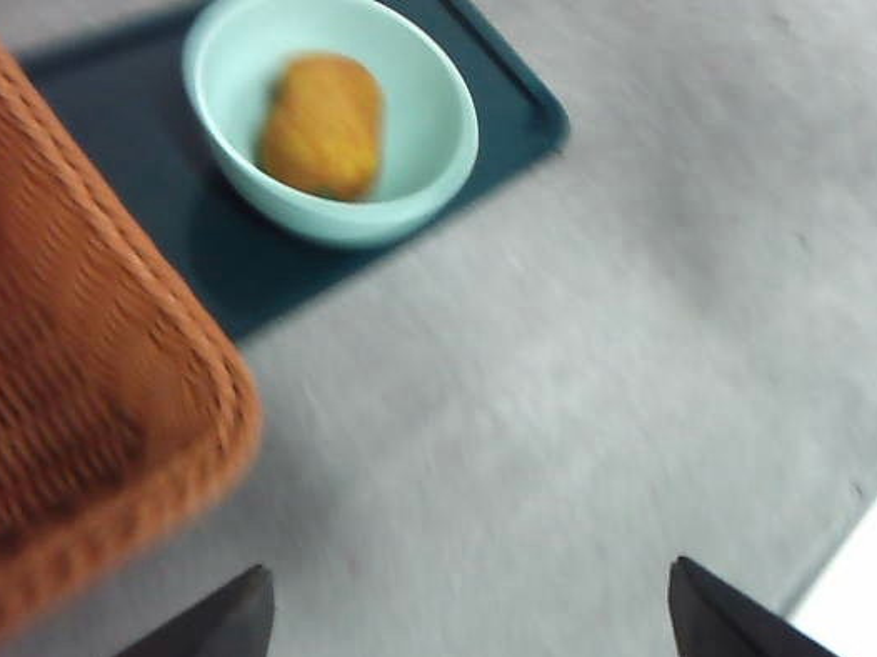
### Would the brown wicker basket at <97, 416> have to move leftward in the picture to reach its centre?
No

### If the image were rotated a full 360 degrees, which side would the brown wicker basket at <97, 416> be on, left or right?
Left

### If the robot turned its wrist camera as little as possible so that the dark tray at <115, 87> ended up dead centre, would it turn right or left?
Left

